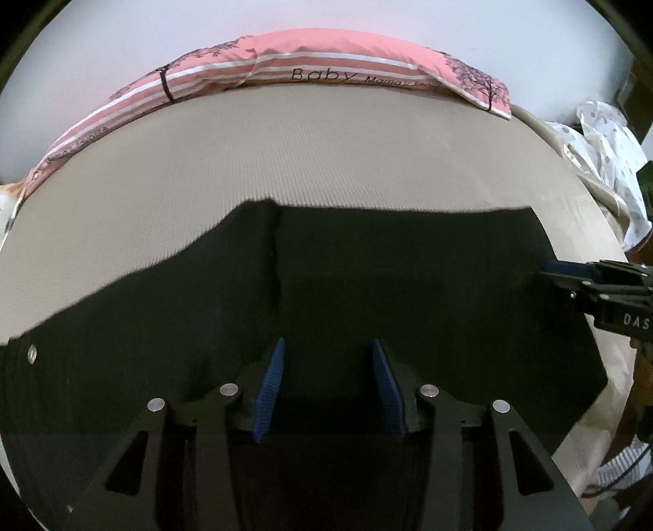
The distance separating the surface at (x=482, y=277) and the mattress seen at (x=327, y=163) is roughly 155mm.
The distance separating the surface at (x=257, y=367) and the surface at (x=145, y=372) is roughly 76mm.
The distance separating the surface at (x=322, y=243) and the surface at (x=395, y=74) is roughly 340mm.
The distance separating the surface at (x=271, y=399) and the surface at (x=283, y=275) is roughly 68mm.
